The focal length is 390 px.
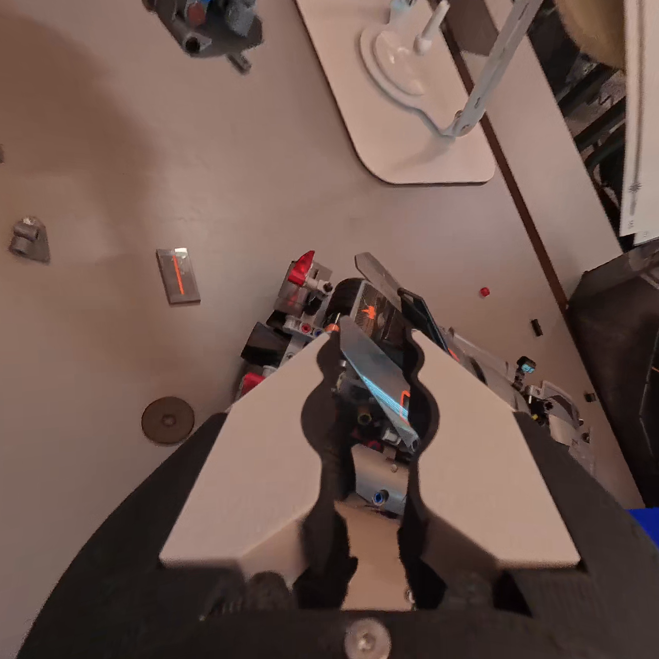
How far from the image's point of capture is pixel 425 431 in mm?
99

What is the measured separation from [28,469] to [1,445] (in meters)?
0.015

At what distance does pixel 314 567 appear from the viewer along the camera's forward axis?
0.207 metres

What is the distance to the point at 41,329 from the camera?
205 mm

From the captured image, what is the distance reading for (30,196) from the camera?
22.5cm

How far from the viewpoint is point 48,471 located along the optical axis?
185mm

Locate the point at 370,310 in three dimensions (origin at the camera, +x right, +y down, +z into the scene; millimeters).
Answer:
(18, -6, 162)

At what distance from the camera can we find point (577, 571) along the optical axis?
2.11 inches

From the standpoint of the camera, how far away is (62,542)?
0.176m

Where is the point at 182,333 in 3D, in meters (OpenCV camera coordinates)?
(-0.078, 0.005, 0.229)

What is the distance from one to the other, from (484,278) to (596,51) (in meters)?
0.173

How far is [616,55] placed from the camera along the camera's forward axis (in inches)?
7.86

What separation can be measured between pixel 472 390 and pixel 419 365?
0.74 inches

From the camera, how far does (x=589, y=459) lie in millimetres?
265

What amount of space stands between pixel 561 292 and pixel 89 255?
1.313 feet

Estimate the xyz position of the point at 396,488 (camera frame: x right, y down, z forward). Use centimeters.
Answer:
(3.5, 8.1, 18.7)
